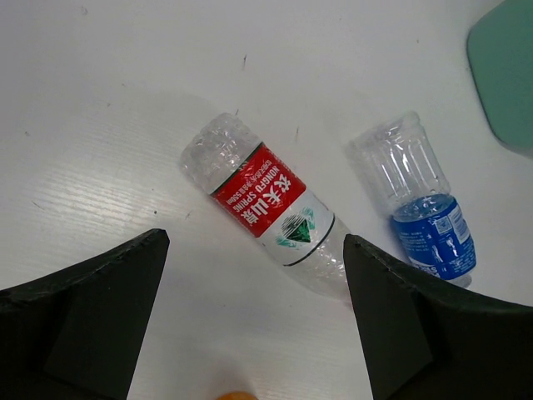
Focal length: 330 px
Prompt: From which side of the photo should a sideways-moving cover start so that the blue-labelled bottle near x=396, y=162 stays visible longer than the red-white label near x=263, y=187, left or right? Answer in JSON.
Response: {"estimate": "left"}

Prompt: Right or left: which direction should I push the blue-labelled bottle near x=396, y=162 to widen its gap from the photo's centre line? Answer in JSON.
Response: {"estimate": "right"}

